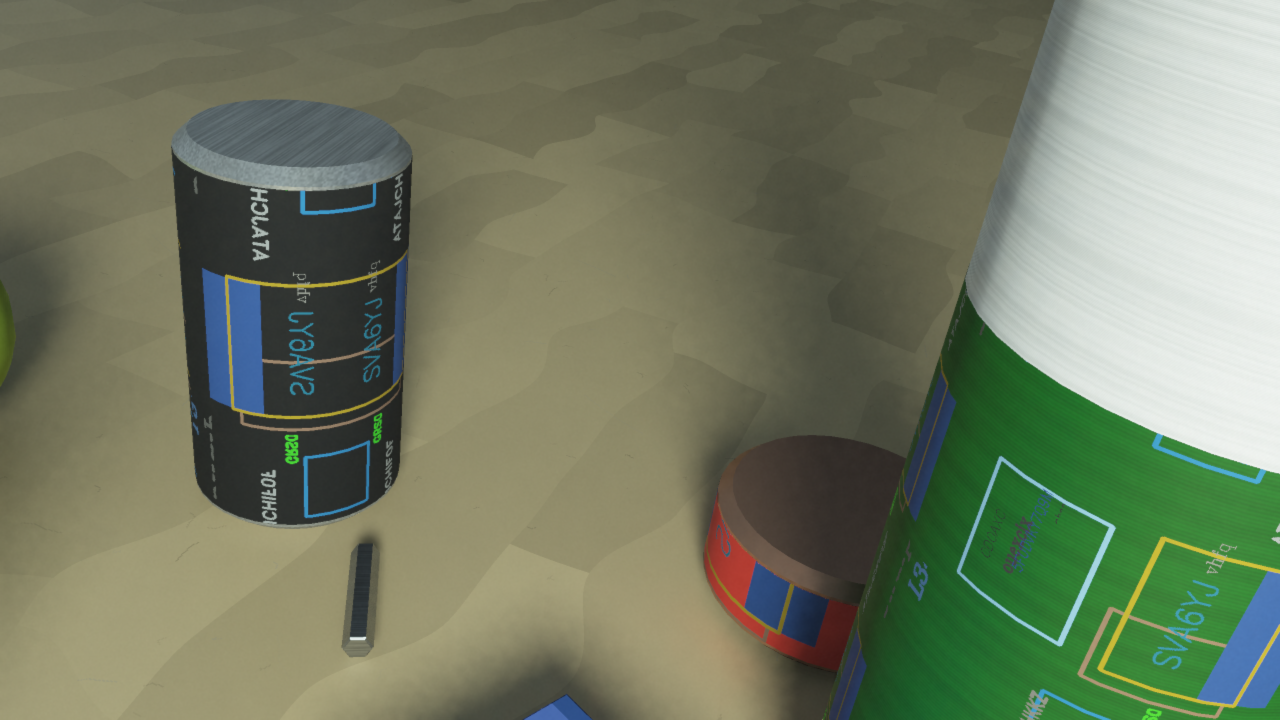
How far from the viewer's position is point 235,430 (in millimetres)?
321

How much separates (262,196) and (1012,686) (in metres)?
0.215

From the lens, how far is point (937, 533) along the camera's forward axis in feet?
0.636

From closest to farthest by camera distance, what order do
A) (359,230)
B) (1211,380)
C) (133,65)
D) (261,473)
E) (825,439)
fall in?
1. (1211,380)
2. (359,230)
3. (261,473)
4. (825,439)
5. (133,65)

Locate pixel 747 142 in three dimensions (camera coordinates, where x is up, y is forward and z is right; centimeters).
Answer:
(15.6, 77.1, 7.7)

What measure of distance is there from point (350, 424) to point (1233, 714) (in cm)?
24.4

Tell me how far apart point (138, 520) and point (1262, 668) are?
30.5 centimetres

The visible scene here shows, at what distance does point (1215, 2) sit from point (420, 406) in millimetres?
326

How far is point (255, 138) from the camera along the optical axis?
29.8 cm

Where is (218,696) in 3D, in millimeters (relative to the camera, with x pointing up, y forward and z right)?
(-88, 282, -111)

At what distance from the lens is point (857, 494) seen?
0.343 meters

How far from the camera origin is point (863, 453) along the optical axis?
14.37 inches

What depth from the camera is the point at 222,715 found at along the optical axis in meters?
0.277

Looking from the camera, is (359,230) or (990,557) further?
(359,230)

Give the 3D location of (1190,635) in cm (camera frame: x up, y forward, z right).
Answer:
(-4.3, 16.6, 8.5)

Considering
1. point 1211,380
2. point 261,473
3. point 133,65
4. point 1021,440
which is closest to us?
point 1211,380

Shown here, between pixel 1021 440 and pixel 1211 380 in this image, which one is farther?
pixel 1021 440

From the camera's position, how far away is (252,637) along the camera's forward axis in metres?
0.301

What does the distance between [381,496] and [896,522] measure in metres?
0.198

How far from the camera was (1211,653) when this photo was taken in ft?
0.545

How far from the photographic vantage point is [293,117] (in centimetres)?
31.7

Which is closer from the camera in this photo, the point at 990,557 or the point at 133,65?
the point at 990,557

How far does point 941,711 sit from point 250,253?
209 mm
